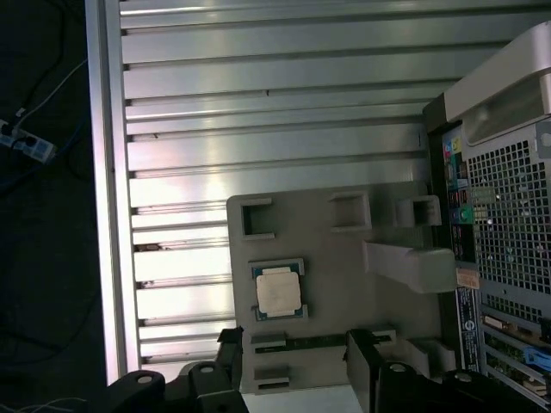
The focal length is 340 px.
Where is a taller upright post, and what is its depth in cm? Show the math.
Pixel: (409, 266)
Edges: (407, 286), (410, 248)
Size in pixels = √((410 - 407)² + (286 - 248)²) = 38 px
Physical size ≈ 2.7 cm
Distance = focal length · physical size / size in pixels = 340 · 2.7 / 38 = 24.2 cm
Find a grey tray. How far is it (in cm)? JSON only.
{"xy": [344, 216], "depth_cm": 36.1}
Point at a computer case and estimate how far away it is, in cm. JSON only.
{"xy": [504, 198], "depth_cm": 27.3}
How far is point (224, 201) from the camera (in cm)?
36.6
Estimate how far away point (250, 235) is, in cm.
32.1
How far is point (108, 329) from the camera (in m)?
0.354
